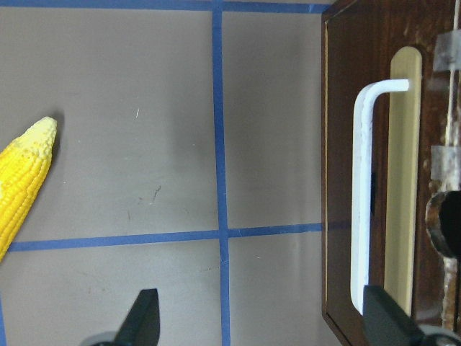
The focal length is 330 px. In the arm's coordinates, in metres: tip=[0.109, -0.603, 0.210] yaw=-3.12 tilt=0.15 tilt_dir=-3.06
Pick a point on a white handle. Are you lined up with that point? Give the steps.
White handle: at (367, 96)
Spot straight below the gripper: (217, 207)
Gap right in the image: about 0.084 m
Gap up in the image: about 0.098 m
Image right, in the arm's axes = (cos(yaw), sin(yaw)) = (cos(-3.12), sin(-3.12)) = (-1.000, -0.022)
Image up, in the arm's axes = (-sin(yaw), cos(yaw)) = (0.022, -1.000)
Move = gap right * image right + gap up * image up = 0.084 * (-1.000, -0.022) + 0.098 * (0.022, -1.000) = (-0.082, -0.100) m
Target = tip + move = (0.109, -0.603) + (-0.082, -0.100) = (0.027, -0.703) m
Distance to move = sqrt((-0.082)^2 + (-0.100)^2) = 0.129 m
Lined up (within 0.02 m)? 0.129 >= 0.02, so no
